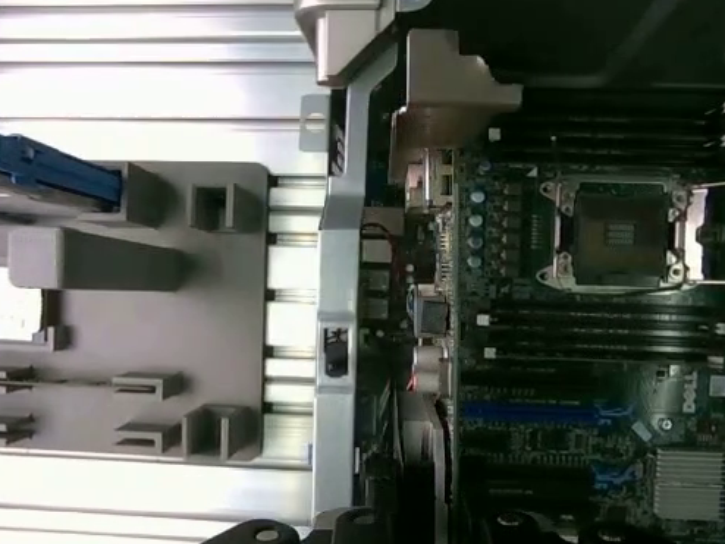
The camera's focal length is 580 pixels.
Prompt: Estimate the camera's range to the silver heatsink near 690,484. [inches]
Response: about 13.6 inches

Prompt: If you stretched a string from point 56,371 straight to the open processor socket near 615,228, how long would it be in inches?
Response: about 15.6 inches

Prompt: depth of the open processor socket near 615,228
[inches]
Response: about 14.2 inches

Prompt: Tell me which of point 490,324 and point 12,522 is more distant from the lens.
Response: point 12,522

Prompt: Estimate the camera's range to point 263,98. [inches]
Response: about 16.2 inches

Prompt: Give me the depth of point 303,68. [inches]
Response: about 16.1 inches

